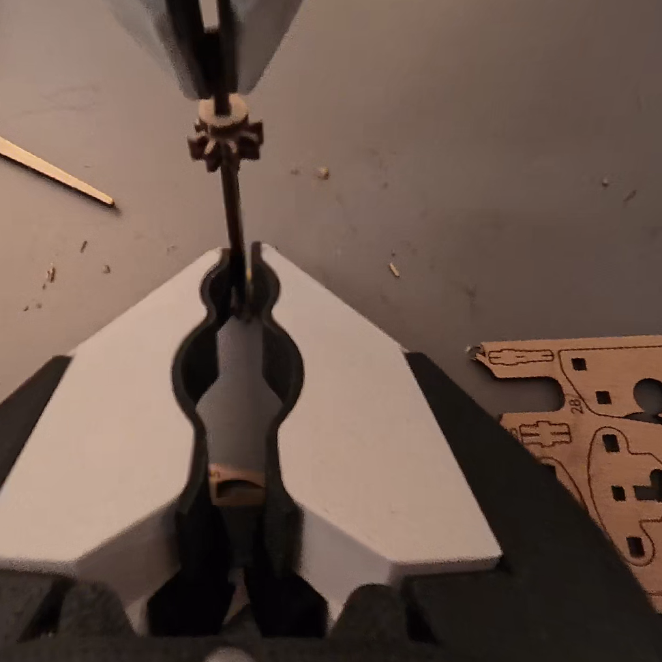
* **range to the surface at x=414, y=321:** 0.163 metres
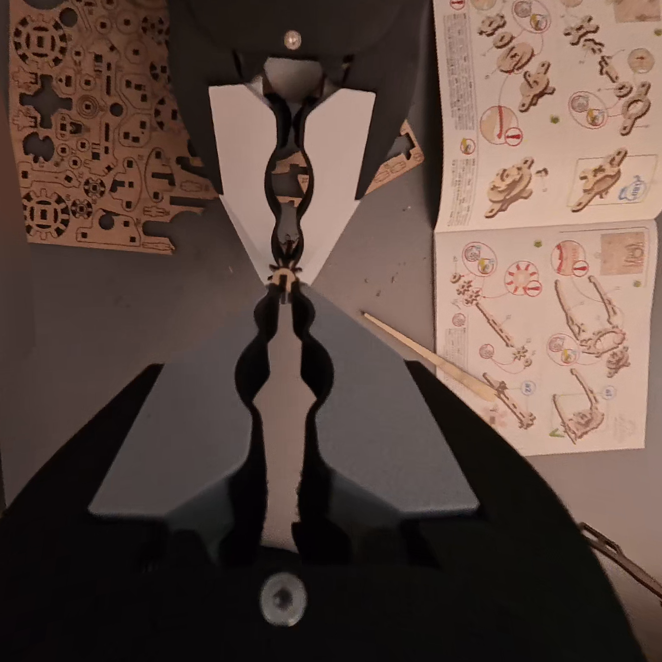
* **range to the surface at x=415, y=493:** 0.069 metres
